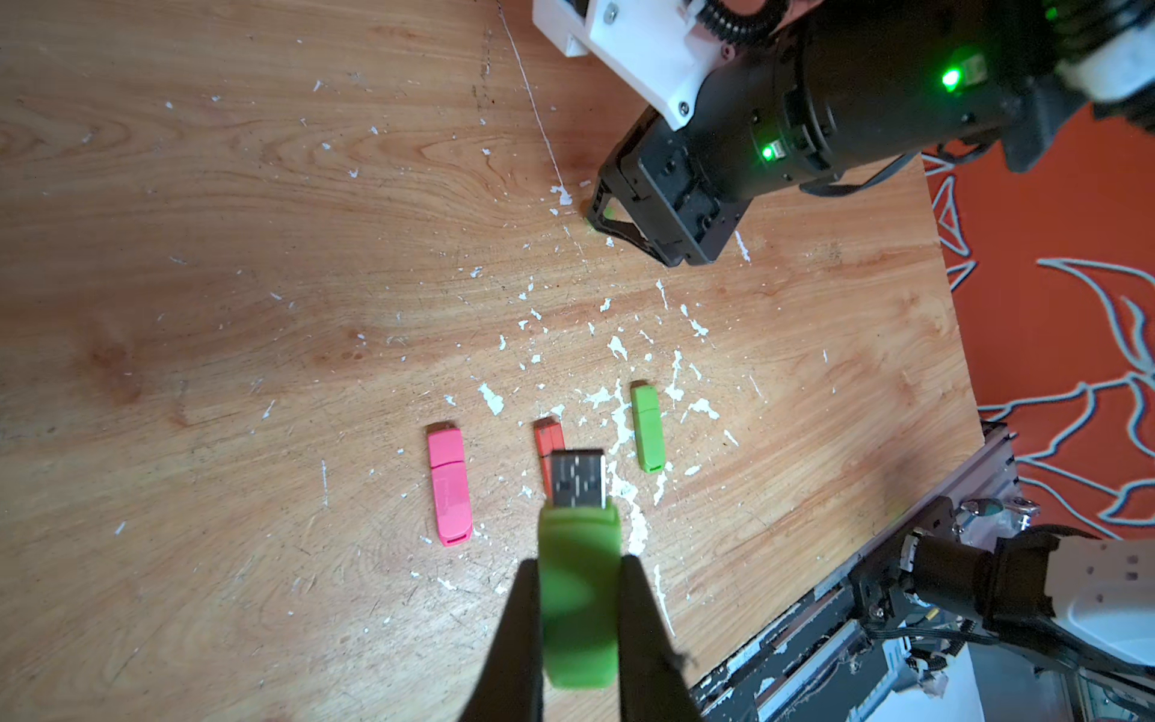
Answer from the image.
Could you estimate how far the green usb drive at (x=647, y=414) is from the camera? Estimated at 29 centimeters.
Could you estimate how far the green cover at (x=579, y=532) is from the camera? Estimated at 8 centimeters.
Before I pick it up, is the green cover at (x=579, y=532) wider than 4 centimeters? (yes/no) no
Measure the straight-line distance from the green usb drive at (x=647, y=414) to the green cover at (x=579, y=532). roughly 21 centimeters
